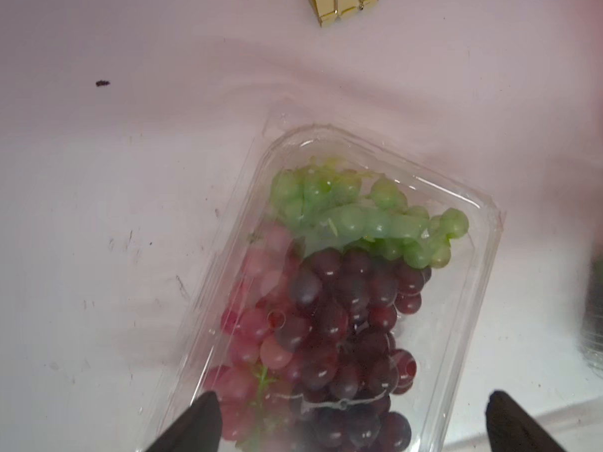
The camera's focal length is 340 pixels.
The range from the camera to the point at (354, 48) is 26 cm.
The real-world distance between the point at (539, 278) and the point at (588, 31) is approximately 22 cm.
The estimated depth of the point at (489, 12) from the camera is 27 cm.
